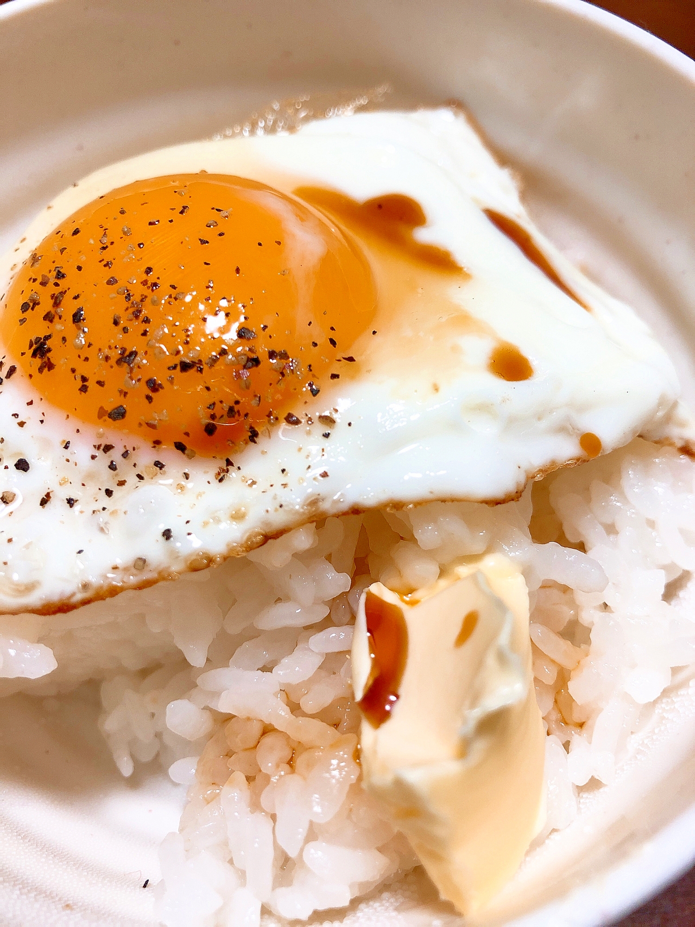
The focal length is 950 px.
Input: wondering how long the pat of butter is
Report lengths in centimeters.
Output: 3.4
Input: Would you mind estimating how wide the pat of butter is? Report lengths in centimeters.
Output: 1.8
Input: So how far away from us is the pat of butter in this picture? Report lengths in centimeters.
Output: 9.2
